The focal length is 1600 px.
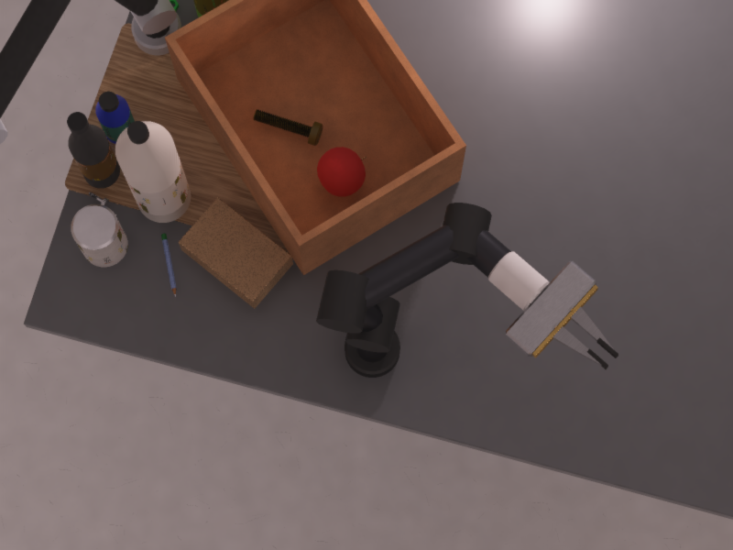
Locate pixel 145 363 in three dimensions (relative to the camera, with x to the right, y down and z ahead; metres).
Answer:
(-0.475, 0.190, 3.441)

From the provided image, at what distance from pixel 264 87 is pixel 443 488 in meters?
1.096

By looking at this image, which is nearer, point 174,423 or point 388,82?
point 388,82

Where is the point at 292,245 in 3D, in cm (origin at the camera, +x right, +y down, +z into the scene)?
(-11.4, -4.6, 248.0)

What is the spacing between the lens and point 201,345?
8.353 feet

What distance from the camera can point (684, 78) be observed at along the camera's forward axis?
8.739 feet

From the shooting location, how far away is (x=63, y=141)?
140.62 inches

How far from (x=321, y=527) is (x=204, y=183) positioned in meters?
1.015

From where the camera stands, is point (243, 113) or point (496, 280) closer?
point (496, 280)

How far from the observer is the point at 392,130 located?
8.640ft

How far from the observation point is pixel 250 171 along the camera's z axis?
2450 millimetres

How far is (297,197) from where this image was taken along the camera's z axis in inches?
102.50

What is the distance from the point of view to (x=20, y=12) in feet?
11.983

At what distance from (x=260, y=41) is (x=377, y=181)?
313mm

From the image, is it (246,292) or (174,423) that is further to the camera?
(174,423)

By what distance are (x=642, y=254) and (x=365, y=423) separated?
3.280 ft

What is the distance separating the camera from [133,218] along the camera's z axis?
2.600 meters
